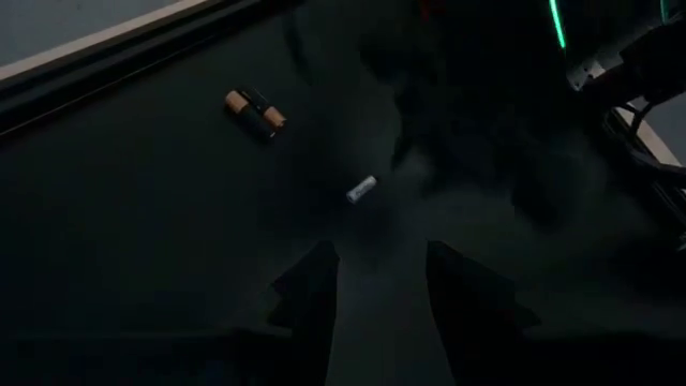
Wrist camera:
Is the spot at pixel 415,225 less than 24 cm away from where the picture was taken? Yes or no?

No.

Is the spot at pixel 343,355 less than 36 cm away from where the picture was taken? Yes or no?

Yes.

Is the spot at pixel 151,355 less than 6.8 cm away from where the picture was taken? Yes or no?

Yes.

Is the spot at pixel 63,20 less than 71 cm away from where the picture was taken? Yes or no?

No.

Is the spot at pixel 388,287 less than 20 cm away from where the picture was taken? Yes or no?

No.

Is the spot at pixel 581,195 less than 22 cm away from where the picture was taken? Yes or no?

No.

